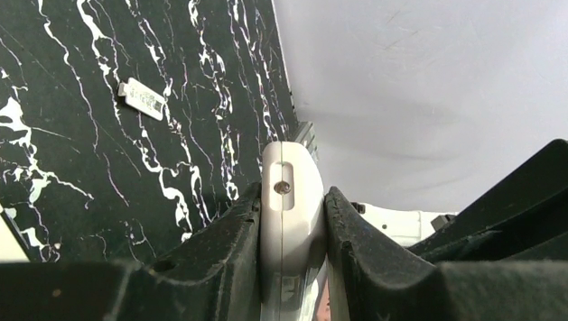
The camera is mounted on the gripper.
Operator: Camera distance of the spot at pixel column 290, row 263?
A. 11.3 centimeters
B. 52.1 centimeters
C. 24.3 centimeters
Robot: A. 11.3 centimeters
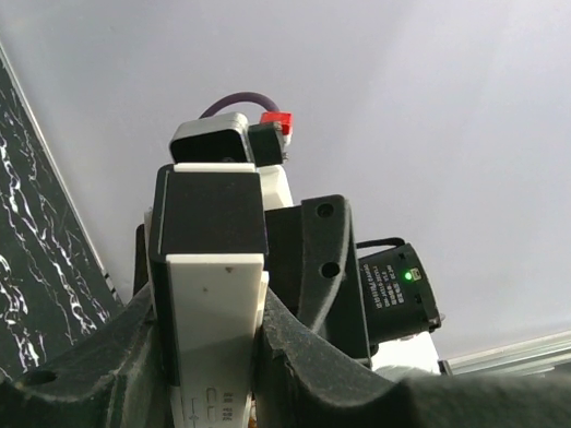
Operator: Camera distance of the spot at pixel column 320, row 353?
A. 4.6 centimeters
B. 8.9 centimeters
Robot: B. 8.9 centimeters
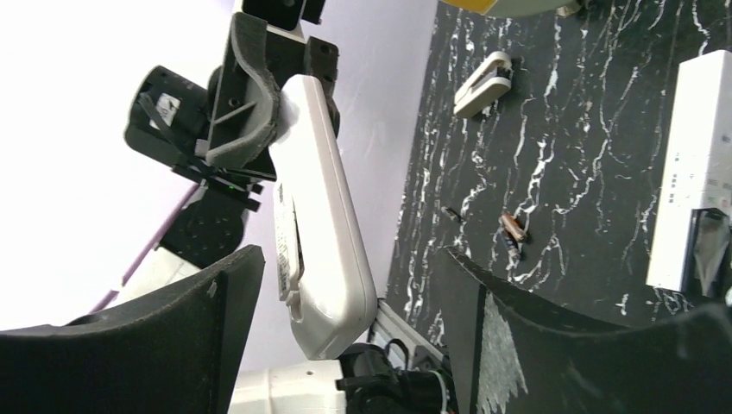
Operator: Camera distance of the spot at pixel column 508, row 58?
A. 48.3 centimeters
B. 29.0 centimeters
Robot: A. 48.3 centimeters
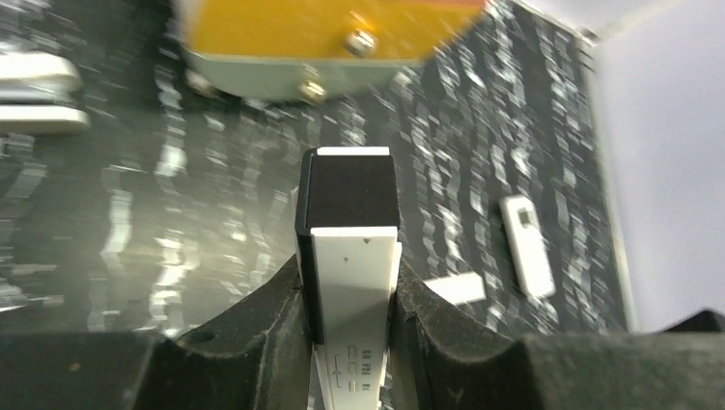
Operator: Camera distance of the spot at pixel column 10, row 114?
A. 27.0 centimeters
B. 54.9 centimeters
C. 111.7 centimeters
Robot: A. 27.0 centimeters
